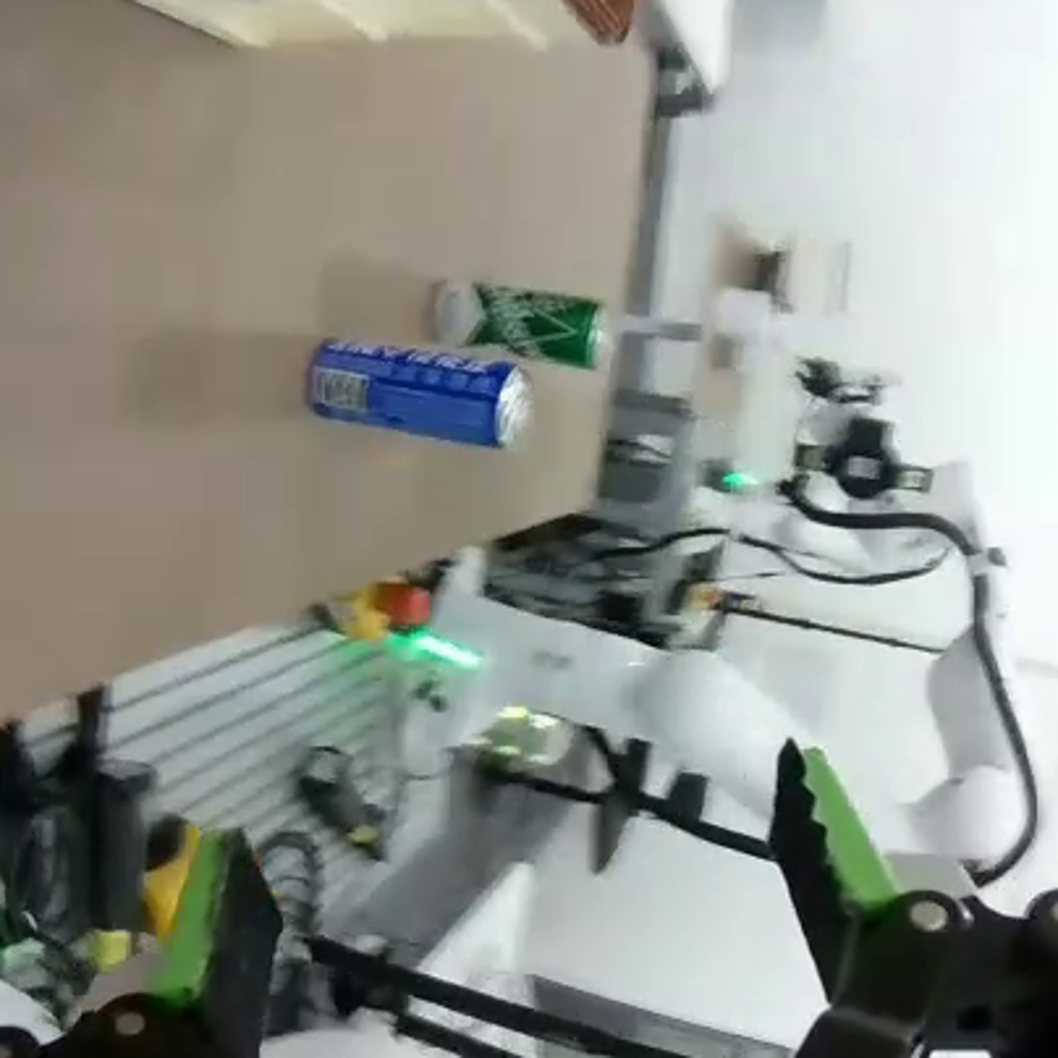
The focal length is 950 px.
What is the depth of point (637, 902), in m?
4.155
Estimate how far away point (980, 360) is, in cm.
356.7
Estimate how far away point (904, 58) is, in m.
3.372
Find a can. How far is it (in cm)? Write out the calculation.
Position in the image: (441, 396)
Opposite edges: (311, 378), (529, 408)
Apparent size = sqrt((529 - 311)**2 + (408 - 378)**2) = 220 px
Actual size ~ 13.6 cm
Distance = focal length * actual size / apparent size = 950 * 13.6 / 220 = 58.7 cm
